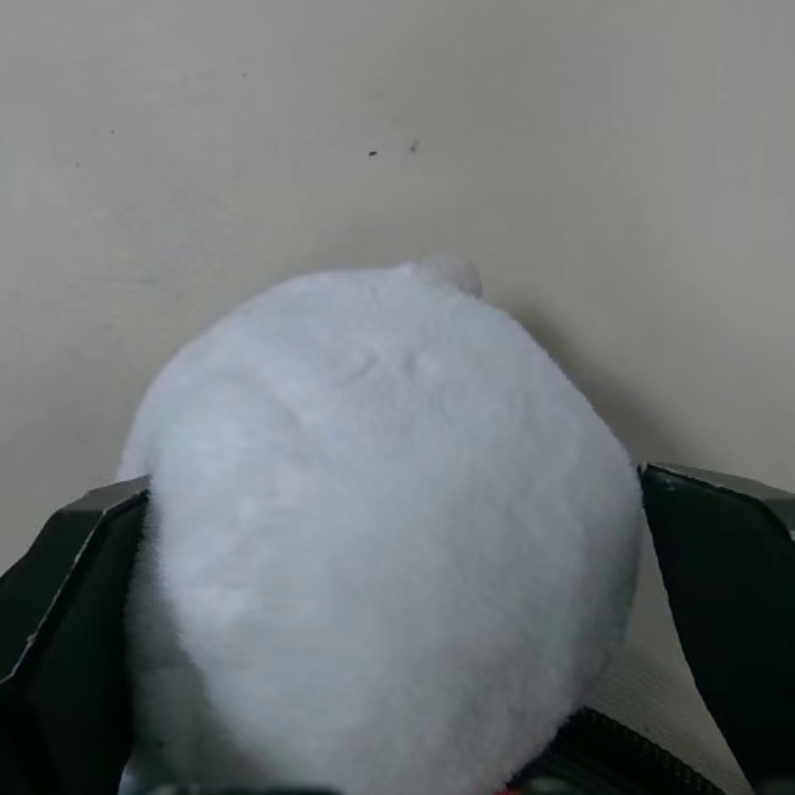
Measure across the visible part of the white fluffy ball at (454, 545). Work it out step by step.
Actual span ≈ 6.1 cm
Opposite edges: (144, 547), (641, 544)
Span in the image = √((641 - 144)² + (547 - 544)²) = 497 px
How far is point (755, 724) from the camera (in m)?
0.07
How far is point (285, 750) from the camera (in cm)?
6.9
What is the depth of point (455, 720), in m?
0.07
